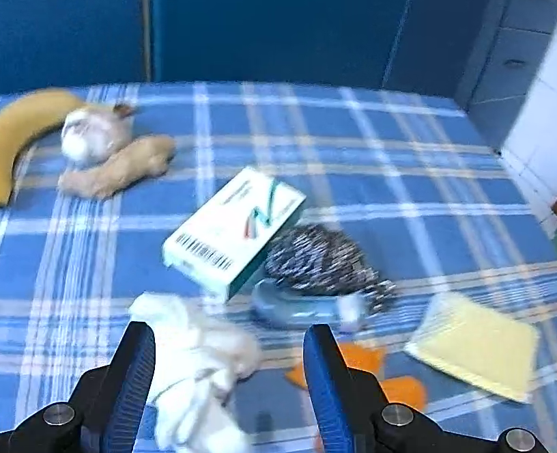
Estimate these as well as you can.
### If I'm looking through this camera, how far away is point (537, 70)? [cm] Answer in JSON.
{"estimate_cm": 114.4}

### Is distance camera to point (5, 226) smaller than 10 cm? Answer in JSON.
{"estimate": false}

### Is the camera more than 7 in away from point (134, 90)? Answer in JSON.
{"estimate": true}

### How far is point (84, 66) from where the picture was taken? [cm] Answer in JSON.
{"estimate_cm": 47.7}

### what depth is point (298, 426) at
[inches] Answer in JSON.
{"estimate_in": 7.9}

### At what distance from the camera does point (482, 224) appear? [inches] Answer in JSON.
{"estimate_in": 12.8}

